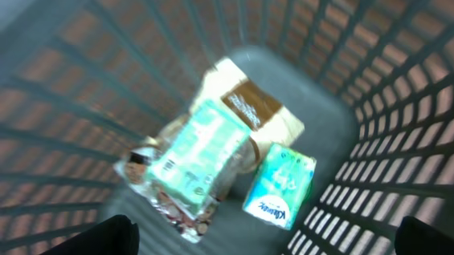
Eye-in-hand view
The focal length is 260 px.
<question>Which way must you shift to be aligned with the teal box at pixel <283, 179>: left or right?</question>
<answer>Right.</answer>
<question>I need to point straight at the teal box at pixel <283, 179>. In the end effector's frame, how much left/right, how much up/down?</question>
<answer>Right by 2.5 centimetres, down by 7.8 centimetres.</answer>
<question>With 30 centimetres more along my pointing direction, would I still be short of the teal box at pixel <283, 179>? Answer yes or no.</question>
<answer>No.</answer>
